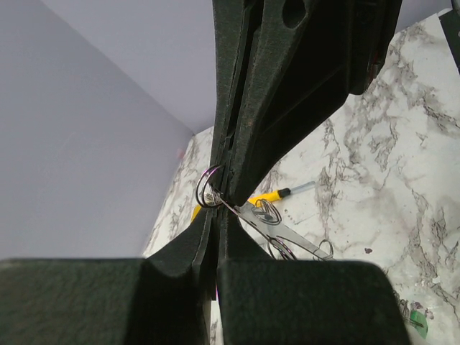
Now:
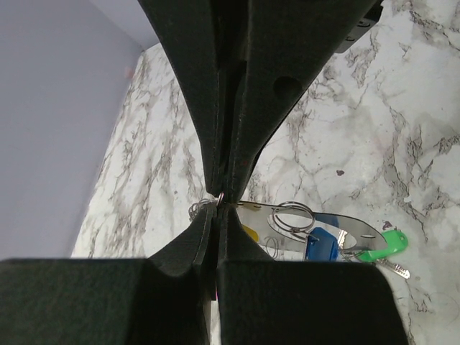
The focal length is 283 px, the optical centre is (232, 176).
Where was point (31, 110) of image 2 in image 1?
[100, 186]
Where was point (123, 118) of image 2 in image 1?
[172, 192]
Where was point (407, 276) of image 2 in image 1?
out of view
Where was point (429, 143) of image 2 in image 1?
[453, 225]
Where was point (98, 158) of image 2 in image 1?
[148, 228]
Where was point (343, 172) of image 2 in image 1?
[371, 250]
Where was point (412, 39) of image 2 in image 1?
[427, 129]
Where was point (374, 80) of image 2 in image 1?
[396, 164]
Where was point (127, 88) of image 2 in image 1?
[178, 167]
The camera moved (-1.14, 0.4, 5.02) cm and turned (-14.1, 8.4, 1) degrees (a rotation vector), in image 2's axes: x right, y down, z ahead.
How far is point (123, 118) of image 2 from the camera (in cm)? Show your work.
Same point in image 1: (172, 192)
Lens distortion: small
With the camera's turn undone = (172, 192) rotated by (14.1, -8.4, -1) degrees = (125, 122)
Parallax in y = 122 - 118 = 4 px, too small to triangulate
Depth by eye ≈ 71.9 cm
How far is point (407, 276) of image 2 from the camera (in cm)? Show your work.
Same point in image 1: out of view, so can't triangulate
Depth by eye ≈ 25.8 cm
